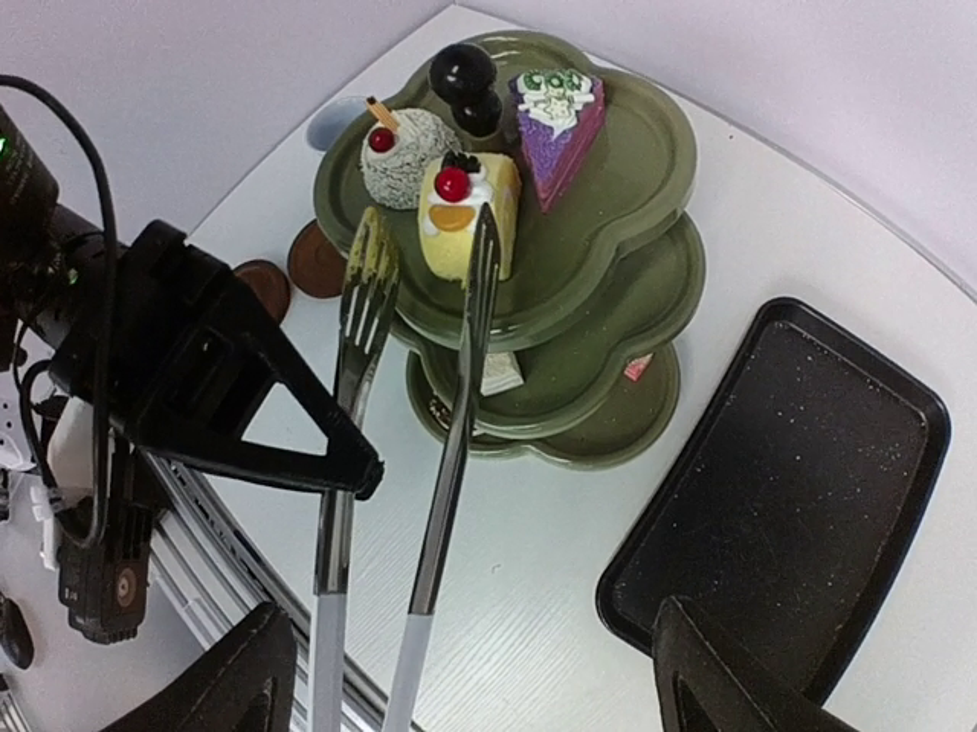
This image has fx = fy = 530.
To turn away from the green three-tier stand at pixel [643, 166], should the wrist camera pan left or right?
Left.

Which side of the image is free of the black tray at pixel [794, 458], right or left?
Left.

